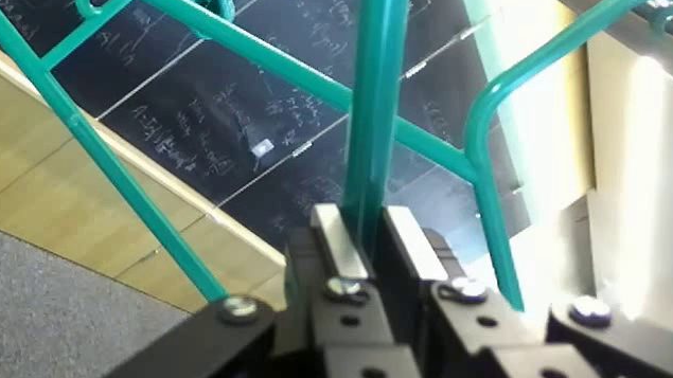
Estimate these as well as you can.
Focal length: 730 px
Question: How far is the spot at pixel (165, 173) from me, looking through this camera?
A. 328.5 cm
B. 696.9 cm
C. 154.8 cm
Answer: A

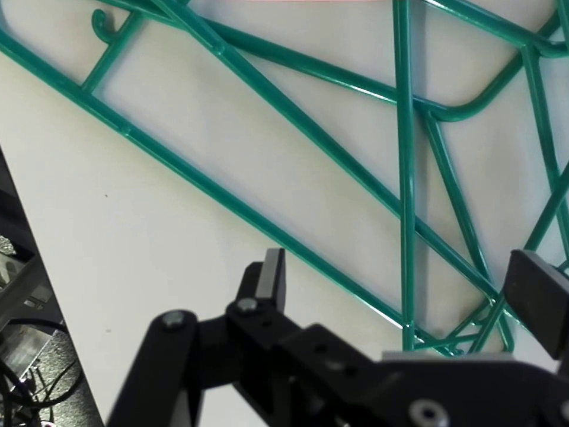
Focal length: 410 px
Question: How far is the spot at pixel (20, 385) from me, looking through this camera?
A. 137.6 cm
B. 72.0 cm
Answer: B

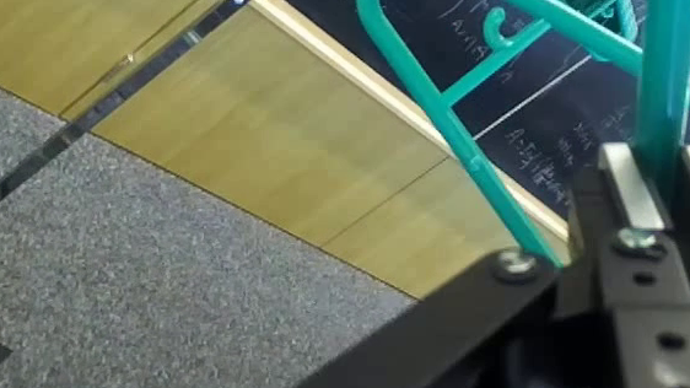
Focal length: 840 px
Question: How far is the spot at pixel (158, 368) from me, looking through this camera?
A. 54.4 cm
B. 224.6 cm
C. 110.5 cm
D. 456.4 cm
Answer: B

